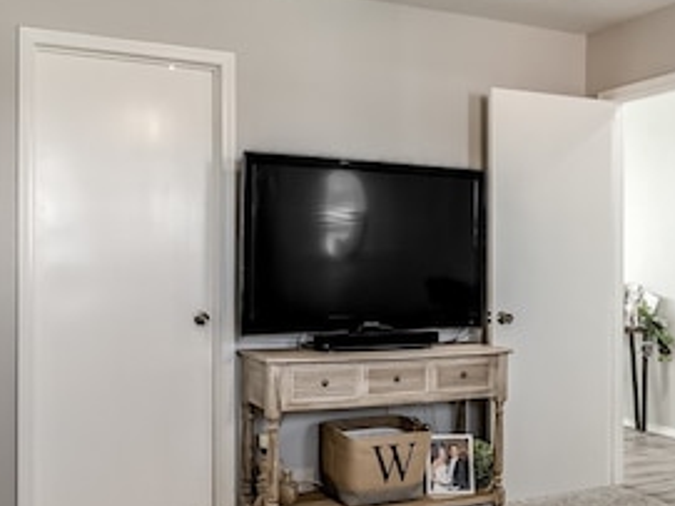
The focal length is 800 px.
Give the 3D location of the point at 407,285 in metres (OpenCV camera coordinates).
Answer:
(0.33, 0.16, 3.74)

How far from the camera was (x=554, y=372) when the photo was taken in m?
4.03

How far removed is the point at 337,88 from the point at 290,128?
1.06 ft

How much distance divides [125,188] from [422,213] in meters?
1.35

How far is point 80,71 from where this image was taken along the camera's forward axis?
3446 mm

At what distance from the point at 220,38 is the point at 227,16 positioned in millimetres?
110

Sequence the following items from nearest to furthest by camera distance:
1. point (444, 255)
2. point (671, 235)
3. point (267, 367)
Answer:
1. point (267, 367)
2. point (444, 255)
3. point (671, 235)

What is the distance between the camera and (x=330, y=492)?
3.62 meters

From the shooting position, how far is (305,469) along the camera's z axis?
3.74 metres

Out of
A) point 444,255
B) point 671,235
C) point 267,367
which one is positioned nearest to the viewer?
point 267,367

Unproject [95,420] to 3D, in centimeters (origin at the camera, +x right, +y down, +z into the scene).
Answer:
(-103, 72, 342)

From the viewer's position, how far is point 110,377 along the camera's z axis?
3.45 meters

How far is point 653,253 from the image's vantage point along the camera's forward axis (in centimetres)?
615

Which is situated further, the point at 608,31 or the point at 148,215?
the point at 608,31

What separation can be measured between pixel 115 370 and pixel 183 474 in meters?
0.57

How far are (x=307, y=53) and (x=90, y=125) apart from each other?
105cm

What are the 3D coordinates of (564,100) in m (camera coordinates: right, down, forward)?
(1.17, -0.78, 4.09)

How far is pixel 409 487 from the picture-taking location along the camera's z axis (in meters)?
3.47

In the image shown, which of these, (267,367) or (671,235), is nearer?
(267,367)

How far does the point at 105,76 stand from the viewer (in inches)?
137

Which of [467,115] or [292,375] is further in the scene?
[467,115]

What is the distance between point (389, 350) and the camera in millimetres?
3490

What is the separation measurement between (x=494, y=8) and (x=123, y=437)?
8.93 ft
